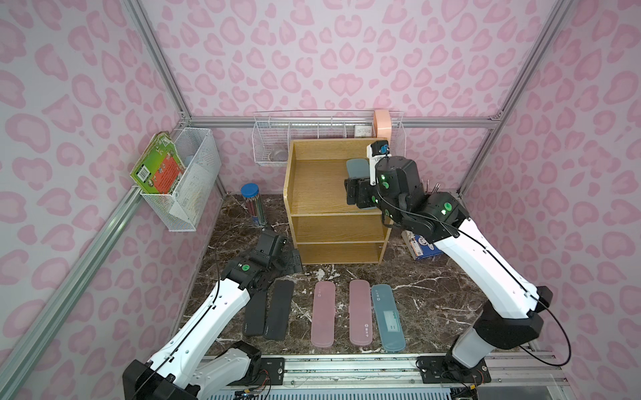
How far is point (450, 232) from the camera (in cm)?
40.7
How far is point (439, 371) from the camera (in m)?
0.743
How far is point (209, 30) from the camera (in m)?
0.763
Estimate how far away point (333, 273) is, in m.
0.961
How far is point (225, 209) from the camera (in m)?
1.183
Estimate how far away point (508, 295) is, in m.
0.408
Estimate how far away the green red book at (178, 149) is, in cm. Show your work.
Opposite edges: (169, 131), (186, 167)
Physical size ≈ 13.0 cm
Size in the image = √((186 − 169)² + (167 − 131)²) = 40 px
Focal length ≈ 250 px
Depth = focal length × physical size ÷ size in the image = 250 × 13.0 ÷ 40 = 81.2 cm
